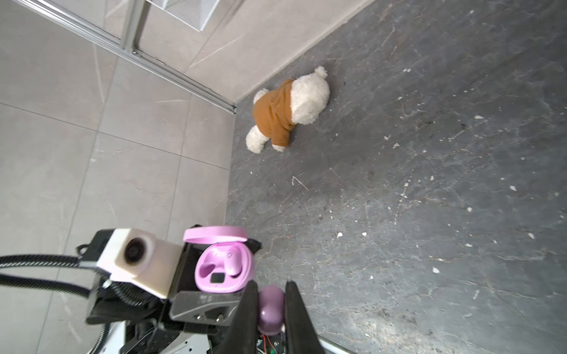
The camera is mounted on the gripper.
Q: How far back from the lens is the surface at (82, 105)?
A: 60.0 centimeters
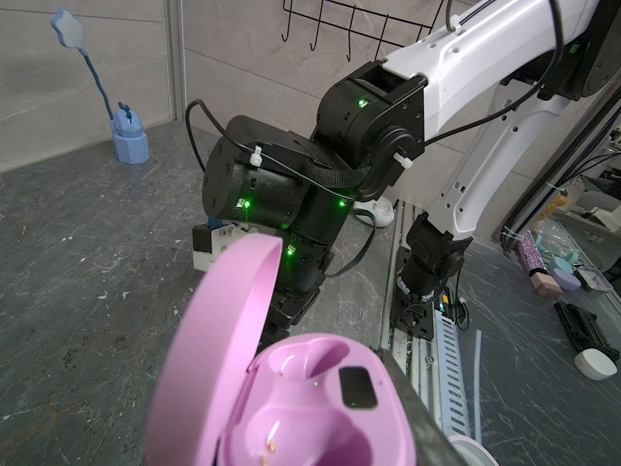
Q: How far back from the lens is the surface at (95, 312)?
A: 34.4 centimeters
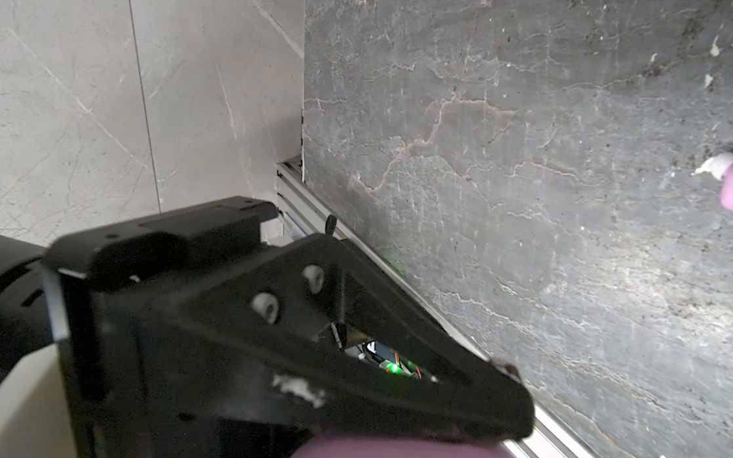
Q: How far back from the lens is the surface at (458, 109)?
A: 36.0 centimeters
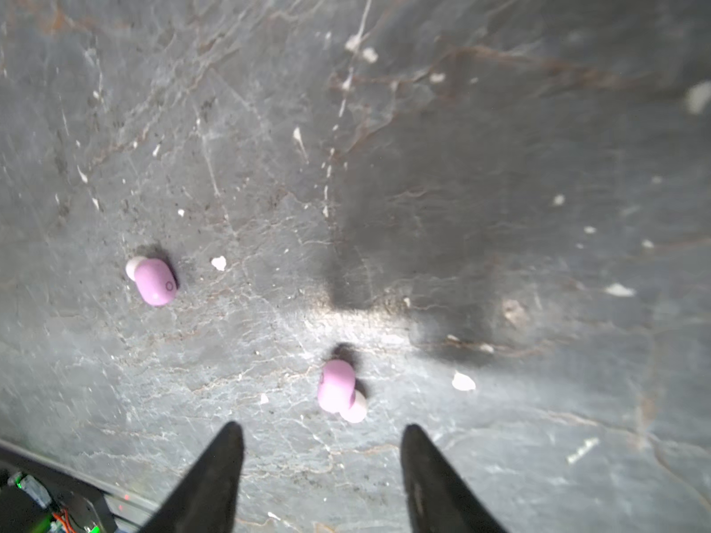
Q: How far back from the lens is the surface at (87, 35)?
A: 11.1 centimeters
